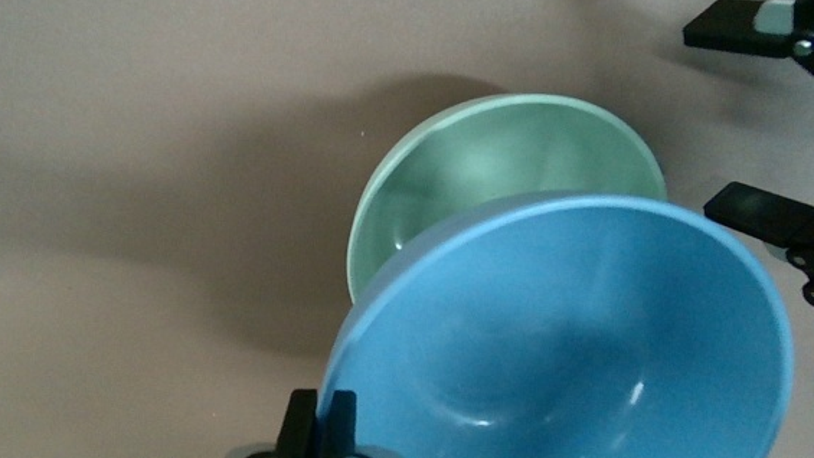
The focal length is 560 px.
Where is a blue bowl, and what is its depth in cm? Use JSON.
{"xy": [585, 352], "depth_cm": 19.0}
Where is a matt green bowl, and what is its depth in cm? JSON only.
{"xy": [489, 147], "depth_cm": 25.7}
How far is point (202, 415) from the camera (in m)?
0.316
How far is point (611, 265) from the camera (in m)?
0.174
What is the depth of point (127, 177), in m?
0.251
